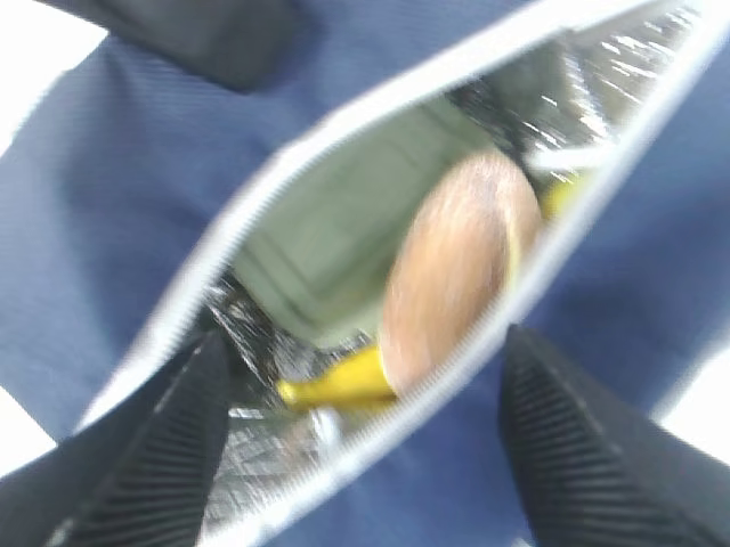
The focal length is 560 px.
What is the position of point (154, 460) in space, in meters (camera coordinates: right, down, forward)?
(-0.030, 0.030, 0.080)

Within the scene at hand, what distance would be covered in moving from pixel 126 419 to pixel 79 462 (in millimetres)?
11

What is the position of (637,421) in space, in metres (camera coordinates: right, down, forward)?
(0.040, 0.025, 0.083)

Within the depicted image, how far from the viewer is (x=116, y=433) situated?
0.263ft

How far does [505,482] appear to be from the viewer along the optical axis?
142 millimetres

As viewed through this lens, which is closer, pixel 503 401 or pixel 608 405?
pixel 608 405

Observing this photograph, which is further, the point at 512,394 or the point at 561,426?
the point at 512,394

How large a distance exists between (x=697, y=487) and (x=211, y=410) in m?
0.078

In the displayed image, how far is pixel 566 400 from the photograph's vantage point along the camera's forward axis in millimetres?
89

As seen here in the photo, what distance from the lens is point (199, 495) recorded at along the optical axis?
10.1cm

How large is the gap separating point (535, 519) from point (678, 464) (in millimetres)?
37

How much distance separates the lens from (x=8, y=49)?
42.4 cm

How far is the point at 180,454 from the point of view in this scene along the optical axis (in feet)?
0.299

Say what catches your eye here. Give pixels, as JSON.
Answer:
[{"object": "bread", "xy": [456, 268]}, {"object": "banana", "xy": [338, 391]}, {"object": "lunch box", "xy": [342, 245]}]

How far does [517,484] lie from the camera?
109 mm

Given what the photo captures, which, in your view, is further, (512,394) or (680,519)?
(512,394)

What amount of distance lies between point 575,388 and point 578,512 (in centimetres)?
1.9

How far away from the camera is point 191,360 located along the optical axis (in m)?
0.102
